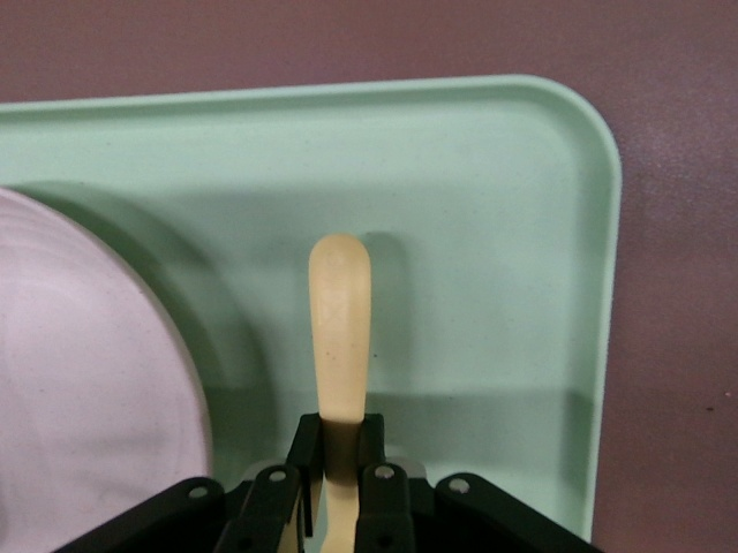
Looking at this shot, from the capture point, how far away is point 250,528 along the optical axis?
0.09 m

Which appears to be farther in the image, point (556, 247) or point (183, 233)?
point (183, 233)

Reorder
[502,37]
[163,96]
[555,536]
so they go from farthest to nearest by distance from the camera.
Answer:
[163,96] → [502,37] → [555,536]

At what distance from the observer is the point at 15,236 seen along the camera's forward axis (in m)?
0.18

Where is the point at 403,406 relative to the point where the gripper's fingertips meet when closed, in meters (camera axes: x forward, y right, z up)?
(0.007, 0.023, 0.011)

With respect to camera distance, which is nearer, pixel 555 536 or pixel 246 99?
pixel 555 536

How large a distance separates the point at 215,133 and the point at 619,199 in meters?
0.14

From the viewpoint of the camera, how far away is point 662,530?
0.17 metres

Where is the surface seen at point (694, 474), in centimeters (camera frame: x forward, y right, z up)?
(16.0, 11.7, -7.1)

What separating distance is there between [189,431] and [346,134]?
13.4cm

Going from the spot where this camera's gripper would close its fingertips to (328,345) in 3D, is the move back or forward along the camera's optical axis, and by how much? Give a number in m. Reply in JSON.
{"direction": "back", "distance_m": 0.024}

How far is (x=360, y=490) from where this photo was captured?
0.385ft

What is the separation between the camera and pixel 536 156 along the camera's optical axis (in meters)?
0.15

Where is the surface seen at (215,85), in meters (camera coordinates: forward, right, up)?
(0.163, -0.058, 0.071)

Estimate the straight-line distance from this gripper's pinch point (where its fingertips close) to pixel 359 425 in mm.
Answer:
22

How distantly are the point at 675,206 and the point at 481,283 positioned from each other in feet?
0.22

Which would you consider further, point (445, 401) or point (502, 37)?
point (445, 401)

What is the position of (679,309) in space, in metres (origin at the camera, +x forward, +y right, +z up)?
(0.151, 0.105, -0.011)

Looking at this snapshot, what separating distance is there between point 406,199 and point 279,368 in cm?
8.2

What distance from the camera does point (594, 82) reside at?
0.470 feet

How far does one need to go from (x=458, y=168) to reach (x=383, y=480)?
0.331 ft

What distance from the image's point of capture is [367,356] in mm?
144

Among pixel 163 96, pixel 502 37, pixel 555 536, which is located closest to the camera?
pixel 555 536

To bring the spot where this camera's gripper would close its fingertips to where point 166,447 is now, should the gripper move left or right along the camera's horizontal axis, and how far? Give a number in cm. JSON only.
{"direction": "left", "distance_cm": 7.6}

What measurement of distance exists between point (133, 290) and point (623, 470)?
0.20m

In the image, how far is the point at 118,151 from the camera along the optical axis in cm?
17.2

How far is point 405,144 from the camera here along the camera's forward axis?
0.505ft
